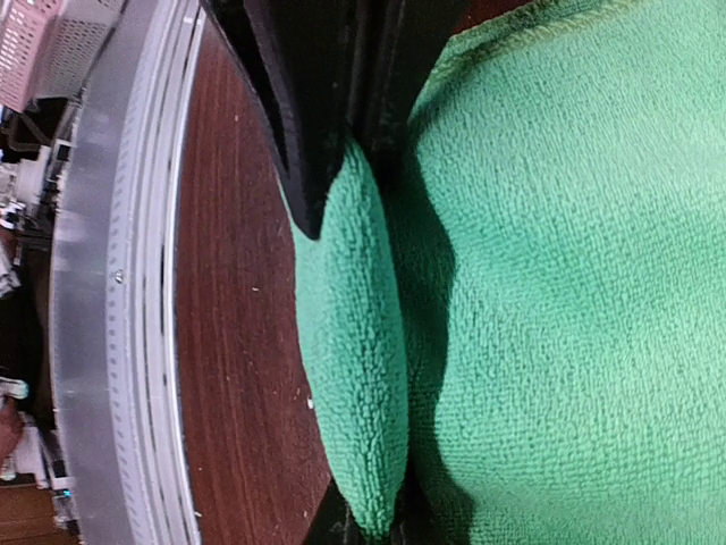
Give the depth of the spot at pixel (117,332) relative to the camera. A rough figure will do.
I'd estimate 24 cm.
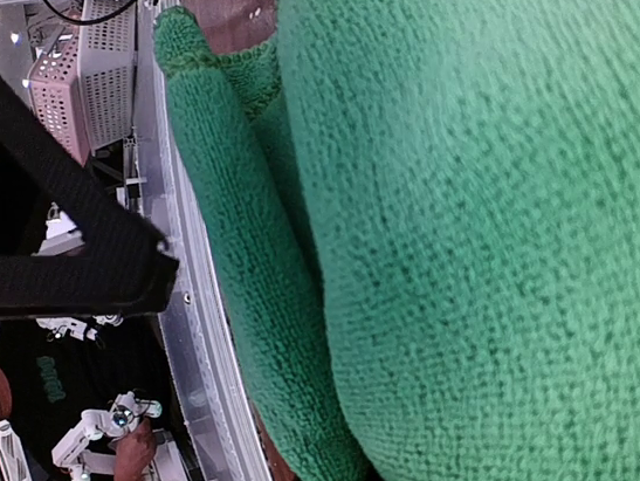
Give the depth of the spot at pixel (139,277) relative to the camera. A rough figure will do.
I'd estimate 8 cm.
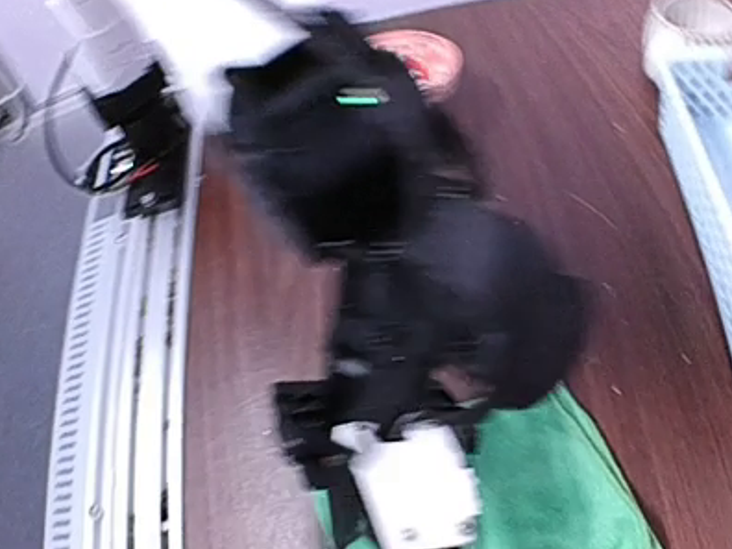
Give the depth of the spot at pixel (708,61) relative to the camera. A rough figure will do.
I'd estimate 47 cm.
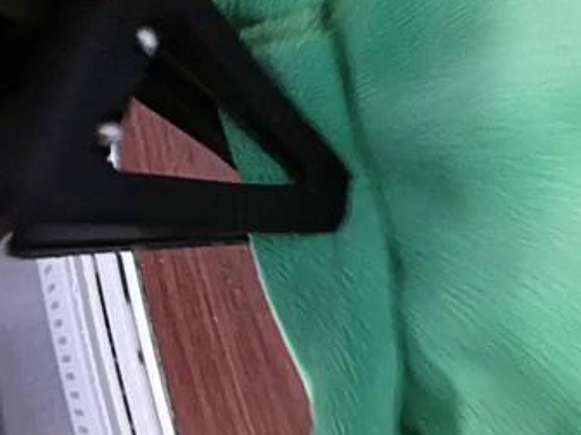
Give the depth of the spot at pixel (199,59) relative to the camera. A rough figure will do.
I'd estimate 12 cm.
